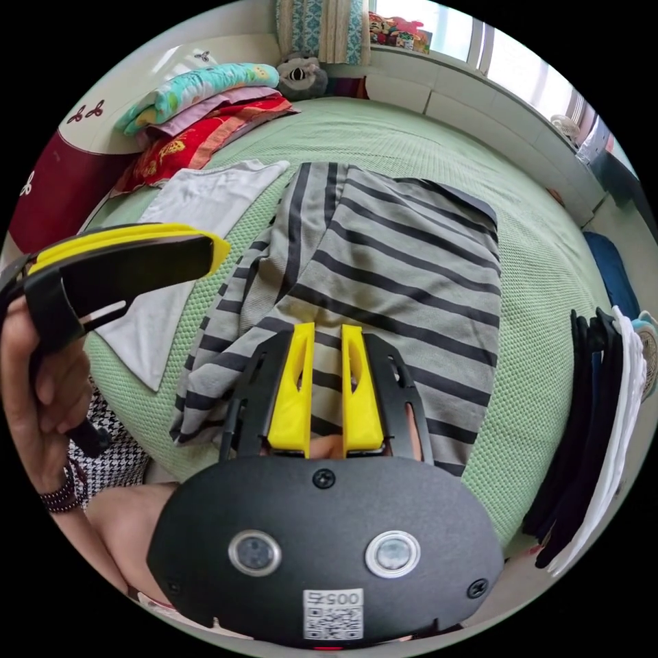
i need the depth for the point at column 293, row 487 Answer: 4.3 cm.
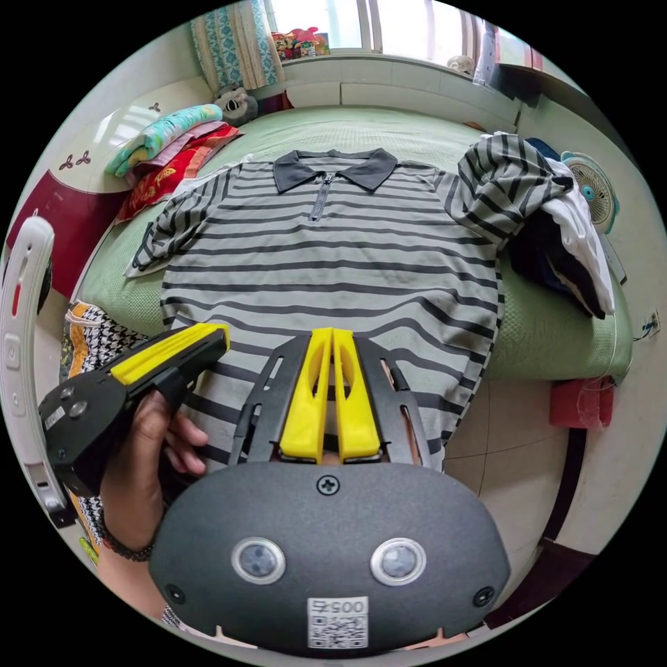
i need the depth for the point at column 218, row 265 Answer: 28.3 cm.
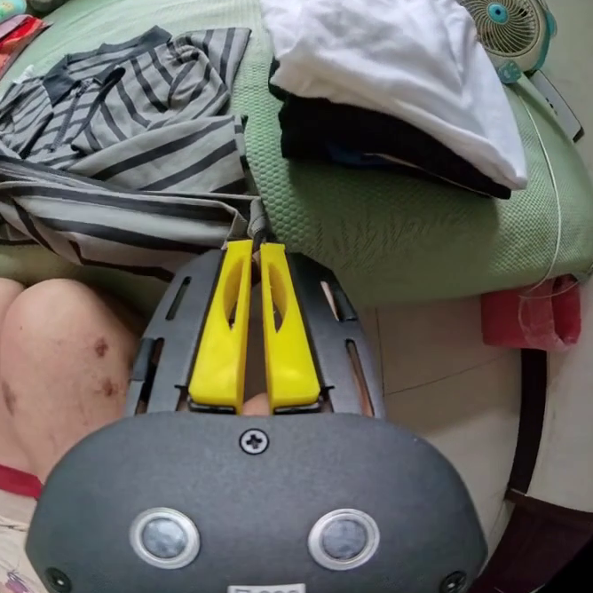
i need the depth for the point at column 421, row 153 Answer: 16.0 cm.
